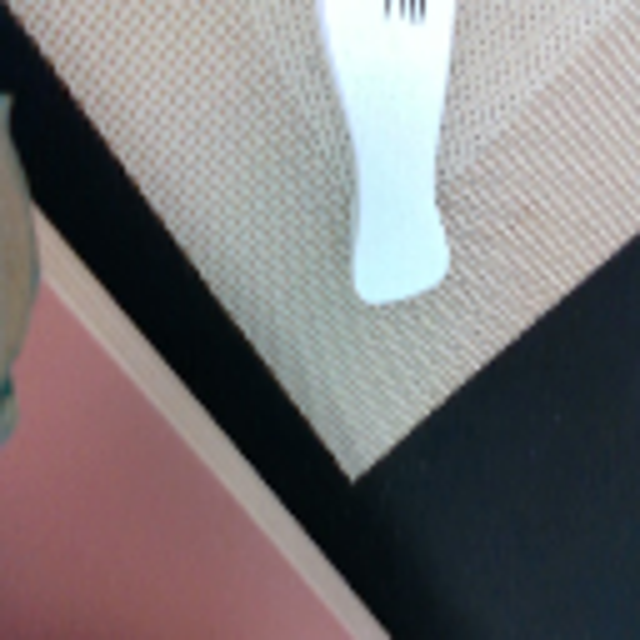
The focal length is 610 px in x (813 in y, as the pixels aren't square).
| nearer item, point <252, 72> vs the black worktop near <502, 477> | point <252, 72> |
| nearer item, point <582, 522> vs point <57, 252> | point <57, 252> |
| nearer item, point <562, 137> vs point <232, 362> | point <562, 137> |
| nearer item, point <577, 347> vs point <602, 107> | point <602, 107> |
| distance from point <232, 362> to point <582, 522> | 12 cm |
